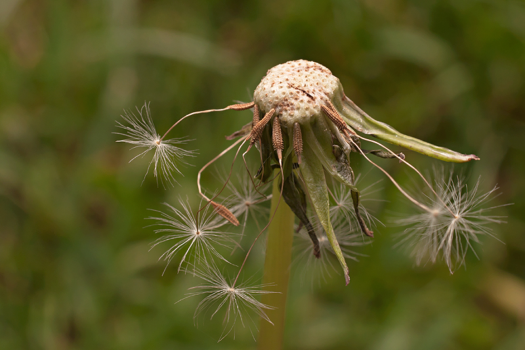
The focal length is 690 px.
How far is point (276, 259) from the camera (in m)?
0.063
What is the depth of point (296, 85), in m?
0.057
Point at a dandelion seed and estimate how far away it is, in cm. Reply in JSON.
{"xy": [449, 222], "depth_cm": 6.8}
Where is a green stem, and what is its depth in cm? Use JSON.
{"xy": [277, 271], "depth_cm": 6.3}
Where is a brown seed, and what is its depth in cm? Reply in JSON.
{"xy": [277, 138], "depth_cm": 5.5}
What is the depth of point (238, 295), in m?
0.063
